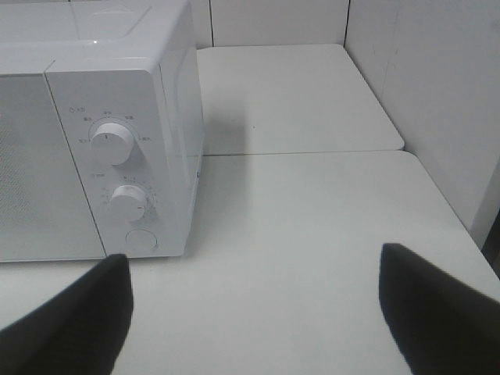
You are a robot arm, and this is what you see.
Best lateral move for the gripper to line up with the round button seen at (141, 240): left.
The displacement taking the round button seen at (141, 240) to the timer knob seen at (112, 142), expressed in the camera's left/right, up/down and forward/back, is 0.1 centimeters left, 10.6 centimeters up and 9.4 centimeters back.
